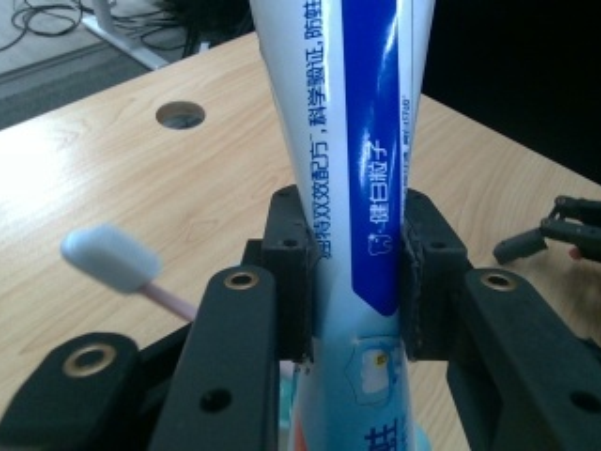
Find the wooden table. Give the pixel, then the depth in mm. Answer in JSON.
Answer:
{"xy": [44, 188], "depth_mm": 344}

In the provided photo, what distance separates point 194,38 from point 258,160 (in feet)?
4.868

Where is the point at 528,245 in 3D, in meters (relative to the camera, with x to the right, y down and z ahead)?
(0.184, 0.016, 0.318)

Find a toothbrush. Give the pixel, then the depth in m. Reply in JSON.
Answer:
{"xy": [115, 260], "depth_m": 0.128}

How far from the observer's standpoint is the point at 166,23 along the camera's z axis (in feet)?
5.783

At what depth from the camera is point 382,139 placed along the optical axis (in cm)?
8.3

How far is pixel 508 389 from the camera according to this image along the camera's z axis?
57 mm

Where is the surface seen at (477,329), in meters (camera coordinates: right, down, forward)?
(0.030, 0.018, 0.068)

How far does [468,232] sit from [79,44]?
174.4cm

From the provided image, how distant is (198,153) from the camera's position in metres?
0.391

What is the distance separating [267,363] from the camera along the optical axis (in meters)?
0.057

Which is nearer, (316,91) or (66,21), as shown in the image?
(316,91)

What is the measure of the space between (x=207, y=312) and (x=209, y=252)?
0.259 metres

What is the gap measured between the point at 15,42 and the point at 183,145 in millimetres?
1605

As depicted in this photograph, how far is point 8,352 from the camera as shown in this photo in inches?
10.14

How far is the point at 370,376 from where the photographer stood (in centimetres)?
8.9

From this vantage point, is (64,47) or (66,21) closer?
(64,47)

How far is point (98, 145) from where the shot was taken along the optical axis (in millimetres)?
384

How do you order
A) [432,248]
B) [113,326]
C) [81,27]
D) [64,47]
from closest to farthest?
1. [432,248]
2. [113,326]
3. [64,47]
4. [81,27]
